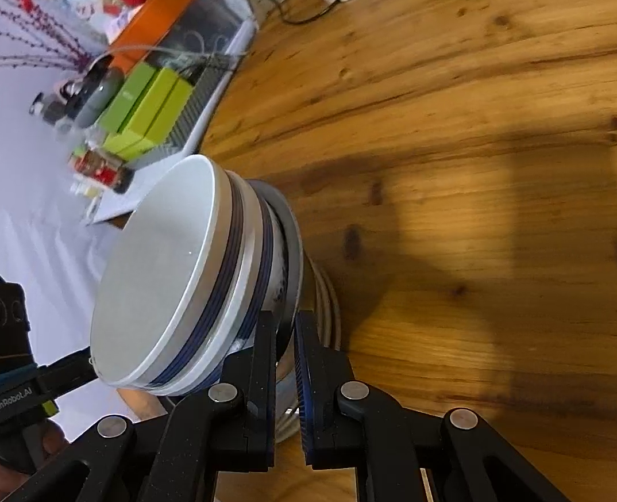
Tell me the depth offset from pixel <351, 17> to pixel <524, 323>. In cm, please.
-22 centimeters
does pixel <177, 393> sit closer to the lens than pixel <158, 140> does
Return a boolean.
true
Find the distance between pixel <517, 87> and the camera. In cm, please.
19 centimeters
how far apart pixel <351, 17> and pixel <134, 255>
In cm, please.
38 centimeters
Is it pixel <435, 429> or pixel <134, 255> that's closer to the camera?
pixel <435, 429>
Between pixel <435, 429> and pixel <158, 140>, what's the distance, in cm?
64 centimeters
